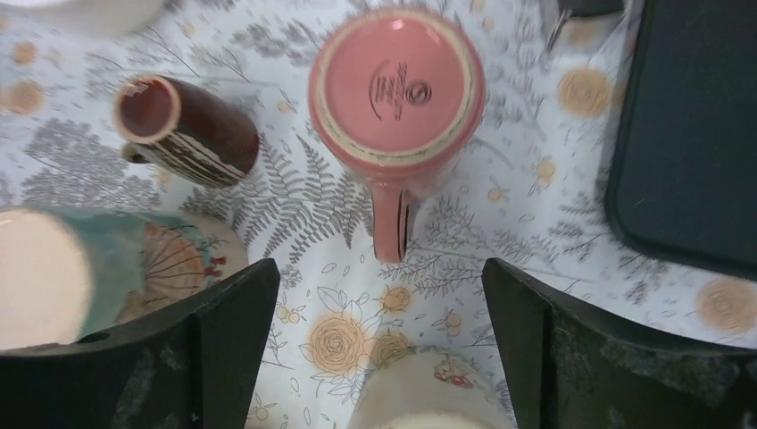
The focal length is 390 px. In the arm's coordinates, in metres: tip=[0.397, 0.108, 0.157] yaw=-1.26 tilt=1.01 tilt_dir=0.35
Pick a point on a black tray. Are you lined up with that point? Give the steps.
Black tray: pixel (682, 189)
Spot straight below the gripper: (397, 269)
Offset right in the picture ≈ 0.209 m
Offset up in the picture ≈ 0.055 m
Picture right, in the arm's axes = (cos(yaw), sin(yaw)) = (cos(-1.26), sin(-1.26)) = (0.306, -0.952)
Picture up, in the arm's axes = (-sin(yaw), cos(yaw)) = (0.952, 0.306)
Move = offset right × picture right + offset up × picture up = 0.209 × (0.306, -0.952) + 0.055 × (0.952, 0.306) = (0.116, -0.182) m
Goal = tip + move = (0.397, 0.108) + (0.116, -0.182) = (0.513, -0.074) m
Length of the move = √(0.116² + (-0.182)²) = 0.216 m
Lined up (within 0.02 m)? 0.216 ≥ 0.02, so no
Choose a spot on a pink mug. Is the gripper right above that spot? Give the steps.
Pink mug: pixel (398, 85)
Spot straight below the gripper: (397, 269)
Offset right in the picture ≈ 0.007 m
Offset up in the picture ≈ 0.086 m
Picture right, in the arm's axes = (cos(yaw), sin(yaw)) = (cos(-1.26), sin(-1.26)) = (0.306, -0.952)
Picture up, in the arm's axes = (-sin(yaw), cos(yaw)) = (0.952, 0.306)
Move = offset right × picture right + offset up × picture up = 0.007 × (0.306, -0.952) + 0.086 × (0.952, 0.306) = (0.084, 0.020) m
Goal = tip + move = (0.397, 0.108) + (0.084, 0.020) = (0.481, 0.128) m
Length of the move = √(0.084² + 0.020²) = 0.086 m
Lined up (within 0.02 m)? 0.086 ≥ 0.02, so no
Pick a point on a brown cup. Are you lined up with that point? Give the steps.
Brown cup: pixel (187, 133)
Spot straight below the gripper: (397, 269)
Offset right in the picture ≈ -0.120 m
Offset up in the picture ≈ 0.081 m
Picture right, in the arm's axes = (cos(yaw), sin(yaw)) = (cos(-1.26), sin(-1.26)) = (0.306, -0.952)
Picture up, in the arm's axes = (-sin(yaw), cos(yaw)) = (0.952, 0.306)
Move = offset right × picture right + offset up × picture up = -0.120 × (0.306, -0.952) + 0.081 × (0.952, 0.306) = (0.040, 0.139) m
Goal = tip + move = (0.397, 0.108) + (0.040, 0.139) = (0.437, 0.247) m
Length of the move = √(0.040² + 0.139²) = 0.145 m
Lined up (within 0.02 m)? 0.145 ≥ 0.02, so no
